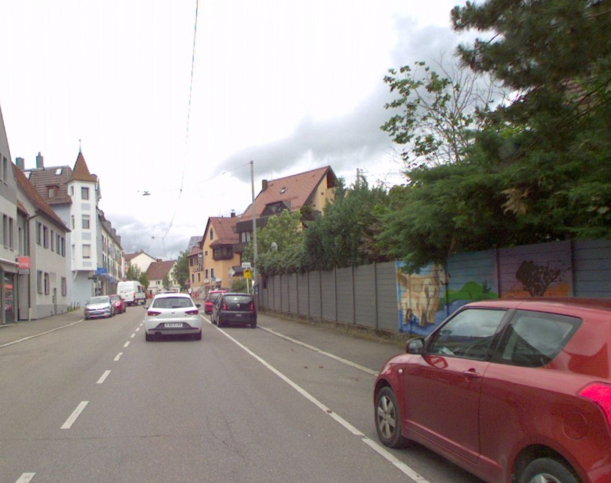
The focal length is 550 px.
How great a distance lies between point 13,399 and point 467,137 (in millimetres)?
7936

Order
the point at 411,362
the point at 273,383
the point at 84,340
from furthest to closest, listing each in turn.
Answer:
the point at 84,340 → the point at 273,383 → the point at 411,362

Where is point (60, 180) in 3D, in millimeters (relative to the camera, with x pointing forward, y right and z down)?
(56225, -26836, -6763)

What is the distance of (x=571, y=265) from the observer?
9.14 meters

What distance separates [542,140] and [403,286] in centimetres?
698

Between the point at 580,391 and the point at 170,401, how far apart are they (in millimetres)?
5329

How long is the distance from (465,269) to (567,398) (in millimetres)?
8783

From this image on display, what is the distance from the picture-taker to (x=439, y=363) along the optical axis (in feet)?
15.7

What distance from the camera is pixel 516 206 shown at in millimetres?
7675

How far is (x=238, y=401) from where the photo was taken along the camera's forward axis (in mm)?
7383

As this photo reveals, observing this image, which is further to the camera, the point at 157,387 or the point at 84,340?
the point at 84,340

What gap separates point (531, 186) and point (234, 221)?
7342cm

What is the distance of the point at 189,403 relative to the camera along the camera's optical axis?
23.6 ft

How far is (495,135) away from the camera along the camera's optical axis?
9515 millimetres

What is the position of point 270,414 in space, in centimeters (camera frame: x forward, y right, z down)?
(664, -47, 209)

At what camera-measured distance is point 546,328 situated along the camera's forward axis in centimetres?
428

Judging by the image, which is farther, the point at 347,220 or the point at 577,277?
the point at 347,220

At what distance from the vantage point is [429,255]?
11.2 metres

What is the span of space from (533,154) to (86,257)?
52983mm

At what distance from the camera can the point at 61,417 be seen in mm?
6181

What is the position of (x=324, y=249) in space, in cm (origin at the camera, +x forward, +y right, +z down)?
(2002, 44, 31)

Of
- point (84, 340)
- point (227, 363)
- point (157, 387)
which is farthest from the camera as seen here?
point (84, 340)
